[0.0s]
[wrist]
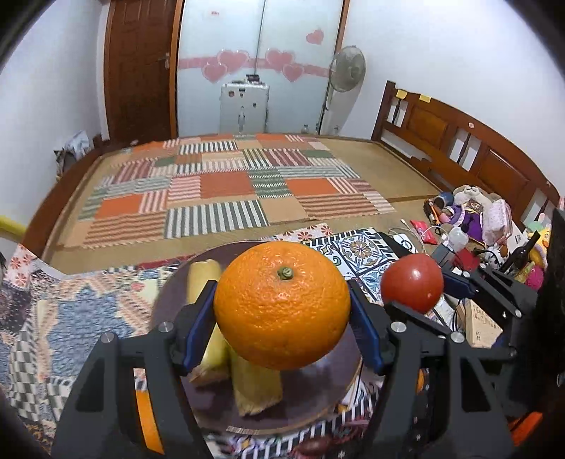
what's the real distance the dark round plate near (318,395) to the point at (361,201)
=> ~28.4in
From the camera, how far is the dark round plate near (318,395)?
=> ~5.2in
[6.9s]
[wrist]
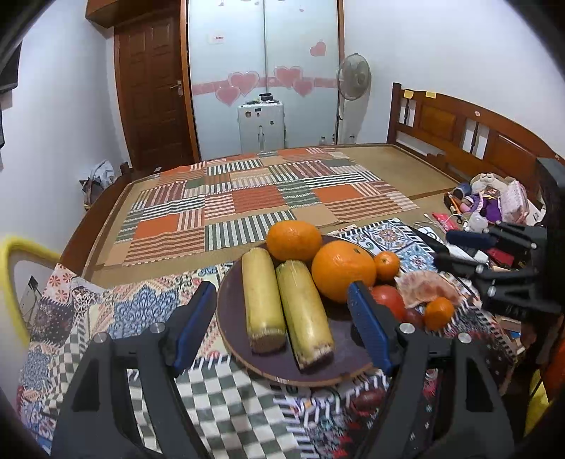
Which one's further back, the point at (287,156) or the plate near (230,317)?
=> The point at (287,156)
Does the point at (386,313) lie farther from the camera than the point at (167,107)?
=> No
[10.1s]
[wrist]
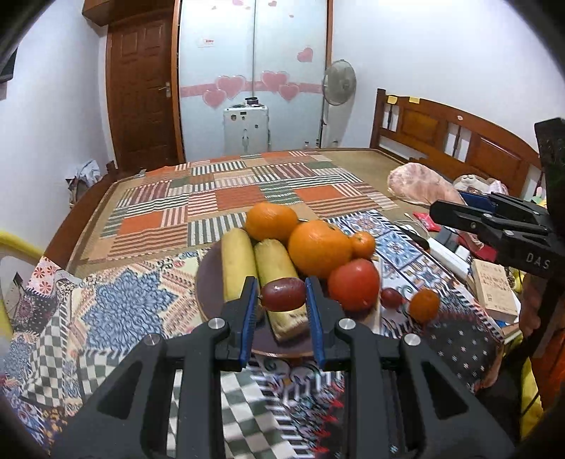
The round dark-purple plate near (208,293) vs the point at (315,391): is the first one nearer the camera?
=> No
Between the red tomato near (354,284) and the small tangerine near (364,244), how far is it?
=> ~2.7in
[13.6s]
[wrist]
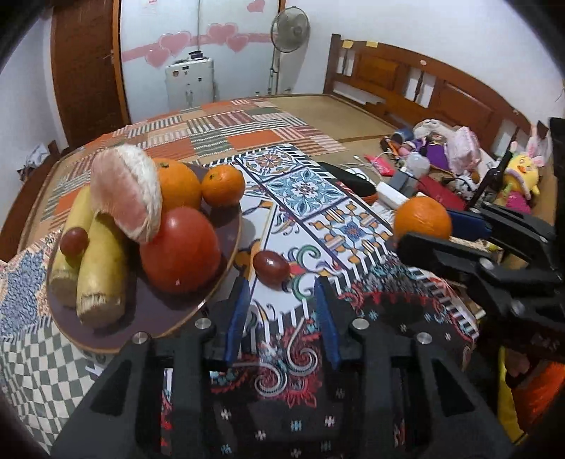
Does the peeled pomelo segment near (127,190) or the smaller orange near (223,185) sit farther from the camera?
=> The smaller orange
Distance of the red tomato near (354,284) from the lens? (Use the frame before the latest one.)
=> ~6.7in
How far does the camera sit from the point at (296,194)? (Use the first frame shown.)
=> ~28.9in
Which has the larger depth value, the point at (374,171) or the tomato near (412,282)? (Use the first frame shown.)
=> The point at (374,171)
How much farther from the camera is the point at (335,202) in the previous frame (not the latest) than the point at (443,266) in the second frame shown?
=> 25.4in
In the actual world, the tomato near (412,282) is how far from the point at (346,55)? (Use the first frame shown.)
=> ~70.1in
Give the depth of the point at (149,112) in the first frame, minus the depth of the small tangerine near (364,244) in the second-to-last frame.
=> 64.5in
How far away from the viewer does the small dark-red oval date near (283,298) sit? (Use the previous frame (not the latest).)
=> ~4.3in
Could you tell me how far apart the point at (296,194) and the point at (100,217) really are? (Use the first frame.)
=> ~26.8in
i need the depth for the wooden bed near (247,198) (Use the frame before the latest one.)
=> ~31.7in
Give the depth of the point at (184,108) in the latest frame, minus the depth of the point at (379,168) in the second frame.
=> 11.5in
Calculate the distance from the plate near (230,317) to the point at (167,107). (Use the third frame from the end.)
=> ~103.4in
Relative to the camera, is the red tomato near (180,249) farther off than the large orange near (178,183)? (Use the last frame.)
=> No
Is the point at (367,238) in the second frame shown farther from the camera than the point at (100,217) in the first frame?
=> No
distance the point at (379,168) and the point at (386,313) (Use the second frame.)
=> ~45.0in
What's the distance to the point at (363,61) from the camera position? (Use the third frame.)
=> ~54.0in
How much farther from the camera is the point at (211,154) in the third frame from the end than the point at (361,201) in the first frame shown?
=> 45.9in
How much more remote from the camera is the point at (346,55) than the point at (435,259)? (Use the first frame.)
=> ~28.3in
